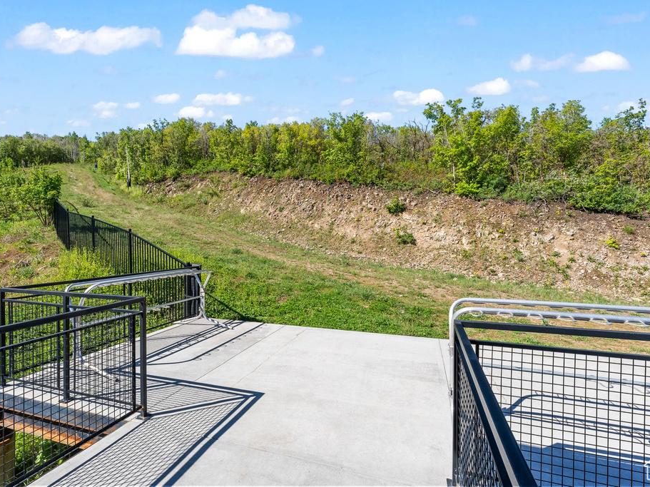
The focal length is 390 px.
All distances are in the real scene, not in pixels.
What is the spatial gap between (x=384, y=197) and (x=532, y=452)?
18.9 metres

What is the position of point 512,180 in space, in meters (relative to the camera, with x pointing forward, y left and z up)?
(19.33, -9.03, 3.03)

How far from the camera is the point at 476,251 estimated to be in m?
17.5

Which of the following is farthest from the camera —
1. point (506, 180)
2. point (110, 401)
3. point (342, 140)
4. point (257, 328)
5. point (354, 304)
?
point (342, 140)

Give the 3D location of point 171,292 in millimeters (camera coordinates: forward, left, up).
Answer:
(9236, 3669, -1173)

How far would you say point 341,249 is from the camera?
20785mm

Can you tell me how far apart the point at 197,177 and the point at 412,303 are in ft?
82.6

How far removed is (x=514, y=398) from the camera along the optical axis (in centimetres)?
460

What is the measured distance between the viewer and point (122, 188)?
1361 inches

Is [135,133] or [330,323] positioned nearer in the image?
[330,323]

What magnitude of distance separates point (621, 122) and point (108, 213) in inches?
1145

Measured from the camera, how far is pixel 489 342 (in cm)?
287

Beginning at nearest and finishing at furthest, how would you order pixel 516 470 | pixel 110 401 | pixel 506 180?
pixel 516 470, pixel 110 401, pixel 506 180

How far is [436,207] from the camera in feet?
65.0

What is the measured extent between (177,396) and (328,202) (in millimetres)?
19199

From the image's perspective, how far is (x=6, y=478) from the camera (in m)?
4.36

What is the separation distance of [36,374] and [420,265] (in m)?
15.5

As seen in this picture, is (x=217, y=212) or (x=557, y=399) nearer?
(x=557, y=399)

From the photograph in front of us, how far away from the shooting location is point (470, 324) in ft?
8.69

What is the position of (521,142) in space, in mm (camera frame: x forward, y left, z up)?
(19394, -9463, 4872)

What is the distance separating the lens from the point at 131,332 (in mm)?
3920

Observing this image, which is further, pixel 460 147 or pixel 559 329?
pixel 460 147

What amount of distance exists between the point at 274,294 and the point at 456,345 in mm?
8095
